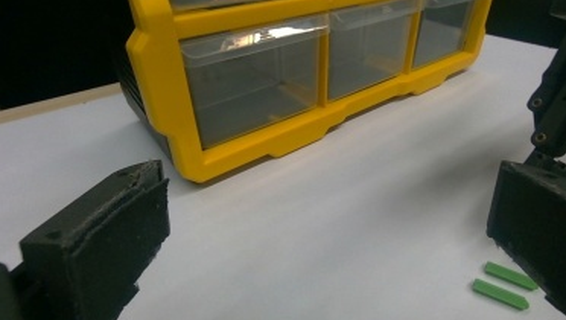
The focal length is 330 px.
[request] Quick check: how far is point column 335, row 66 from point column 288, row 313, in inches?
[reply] 7.9in.
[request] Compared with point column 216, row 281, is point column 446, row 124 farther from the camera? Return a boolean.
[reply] True
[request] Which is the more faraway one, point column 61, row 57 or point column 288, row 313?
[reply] Point column 61, row 57.
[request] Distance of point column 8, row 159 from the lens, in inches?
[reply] 11.6in.
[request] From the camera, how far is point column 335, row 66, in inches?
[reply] 11.2in.
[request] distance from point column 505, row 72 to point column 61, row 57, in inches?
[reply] 37.6in.
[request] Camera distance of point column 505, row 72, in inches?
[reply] 15.9in.
